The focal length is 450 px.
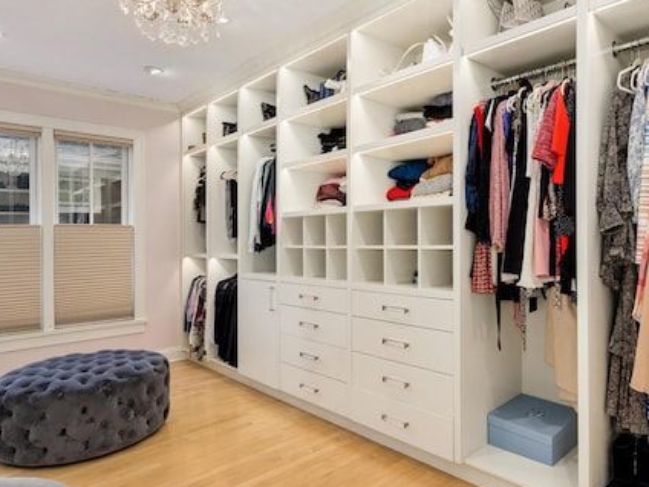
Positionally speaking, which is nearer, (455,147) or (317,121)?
(455,147)

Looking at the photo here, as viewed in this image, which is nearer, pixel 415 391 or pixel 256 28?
pixel 415 391

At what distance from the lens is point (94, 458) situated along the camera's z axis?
104 inches

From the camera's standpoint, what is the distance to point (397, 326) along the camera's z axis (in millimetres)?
2379

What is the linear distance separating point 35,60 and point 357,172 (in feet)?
8.79

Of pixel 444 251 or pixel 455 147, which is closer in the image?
pixel 455 147

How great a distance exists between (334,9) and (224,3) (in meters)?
0.62

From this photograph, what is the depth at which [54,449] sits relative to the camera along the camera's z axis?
8.35 ft

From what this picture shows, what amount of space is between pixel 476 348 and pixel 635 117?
4.03 ft

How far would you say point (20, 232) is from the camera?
395cm

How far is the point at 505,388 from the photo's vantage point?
2361mm

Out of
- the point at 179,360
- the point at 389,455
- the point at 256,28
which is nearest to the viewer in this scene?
the point at 389,455

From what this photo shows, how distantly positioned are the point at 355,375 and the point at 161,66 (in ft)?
9.08

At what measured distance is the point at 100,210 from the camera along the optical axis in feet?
14.5

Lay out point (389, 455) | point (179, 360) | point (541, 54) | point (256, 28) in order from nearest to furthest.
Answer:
point (541, 54)
point (389, 455)
point (256, 28)
point (179, 360)

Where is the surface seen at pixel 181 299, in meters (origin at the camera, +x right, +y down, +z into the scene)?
(-1.41, 0.56, 4.75)

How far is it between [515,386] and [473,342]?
0.53 m

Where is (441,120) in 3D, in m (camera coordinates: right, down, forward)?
(0.66, -0.68, 2.43)

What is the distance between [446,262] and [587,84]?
1143 millimetres

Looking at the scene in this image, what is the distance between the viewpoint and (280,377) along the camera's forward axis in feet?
10.7

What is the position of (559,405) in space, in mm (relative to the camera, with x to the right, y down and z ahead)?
(1242, 851, 2273)

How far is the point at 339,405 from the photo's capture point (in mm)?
2757

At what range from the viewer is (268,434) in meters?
2.81
